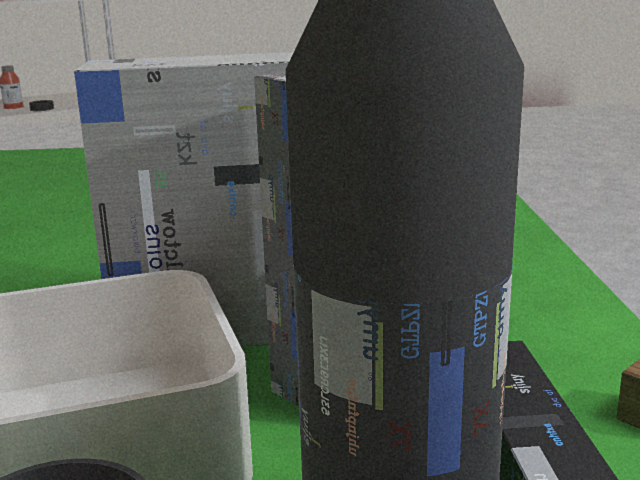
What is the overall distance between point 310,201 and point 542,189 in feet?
9.729

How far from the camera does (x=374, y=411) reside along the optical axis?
0.958 ft

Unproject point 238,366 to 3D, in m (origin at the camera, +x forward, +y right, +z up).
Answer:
(0.405, -0.043, -0.066)

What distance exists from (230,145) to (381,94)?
28.8cm

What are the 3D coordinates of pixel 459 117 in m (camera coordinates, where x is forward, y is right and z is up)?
(0.255, 0.046, 0.040)

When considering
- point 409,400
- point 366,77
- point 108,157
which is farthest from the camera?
point 108,157

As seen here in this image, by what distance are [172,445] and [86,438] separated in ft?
0.139

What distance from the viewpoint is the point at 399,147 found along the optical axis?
0.840 ft

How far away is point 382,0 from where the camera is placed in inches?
10.00

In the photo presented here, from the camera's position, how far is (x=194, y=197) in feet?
1.761

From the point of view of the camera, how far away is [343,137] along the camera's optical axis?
262 millimetres

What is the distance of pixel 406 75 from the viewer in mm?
249

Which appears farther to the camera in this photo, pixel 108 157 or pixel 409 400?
pixel 108 157

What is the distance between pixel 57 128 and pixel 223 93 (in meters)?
4.324

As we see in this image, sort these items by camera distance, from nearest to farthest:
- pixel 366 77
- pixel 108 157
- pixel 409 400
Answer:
pixel 366 77
pixel 409 400
pixel 108 157

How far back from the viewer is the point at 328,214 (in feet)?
0.903

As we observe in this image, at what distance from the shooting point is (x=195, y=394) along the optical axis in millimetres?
386

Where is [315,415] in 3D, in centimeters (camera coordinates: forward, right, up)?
(31.3, -0.2, -7.1)

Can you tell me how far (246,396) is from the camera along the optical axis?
0.415 metres

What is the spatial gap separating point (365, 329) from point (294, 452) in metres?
0.197

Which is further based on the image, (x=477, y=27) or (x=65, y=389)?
(x=65, y=389)

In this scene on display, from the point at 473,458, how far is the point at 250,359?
278 millimetres

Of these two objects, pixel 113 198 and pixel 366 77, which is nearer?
pixel 366 77
